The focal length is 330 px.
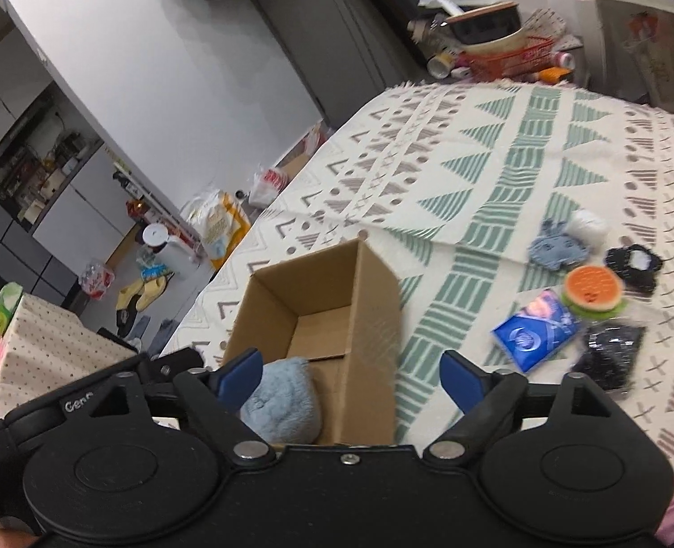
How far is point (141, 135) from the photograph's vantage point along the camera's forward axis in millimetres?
1107

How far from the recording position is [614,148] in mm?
314

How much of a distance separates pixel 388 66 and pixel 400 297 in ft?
3.933

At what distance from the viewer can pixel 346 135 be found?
0.637 metres

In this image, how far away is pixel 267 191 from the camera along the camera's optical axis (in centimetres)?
144.1

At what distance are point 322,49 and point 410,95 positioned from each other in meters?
0.948

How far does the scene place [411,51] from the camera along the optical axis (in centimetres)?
70.8

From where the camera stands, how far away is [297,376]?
0.994 ft

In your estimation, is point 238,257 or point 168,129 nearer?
point 238,257

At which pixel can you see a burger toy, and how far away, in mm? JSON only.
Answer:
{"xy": [593, 289], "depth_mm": 223}

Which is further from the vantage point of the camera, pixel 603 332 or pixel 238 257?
pixel 238 257

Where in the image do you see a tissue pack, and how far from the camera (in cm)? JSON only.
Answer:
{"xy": [535, 331], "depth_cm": 24.9}

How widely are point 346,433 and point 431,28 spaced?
85.0cm

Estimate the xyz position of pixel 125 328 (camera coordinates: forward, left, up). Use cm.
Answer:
(148.8, 111.0, -28.6)

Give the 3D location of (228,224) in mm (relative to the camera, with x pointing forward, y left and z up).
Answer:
(1306, 443, 202)

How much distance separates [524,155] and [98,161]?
254.8 cm

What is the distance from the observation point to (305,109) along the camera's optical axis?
1.618 metres

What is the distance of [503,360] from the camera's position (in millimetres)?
271

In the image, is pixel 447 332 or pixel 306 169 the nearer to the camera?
pixel 447 332
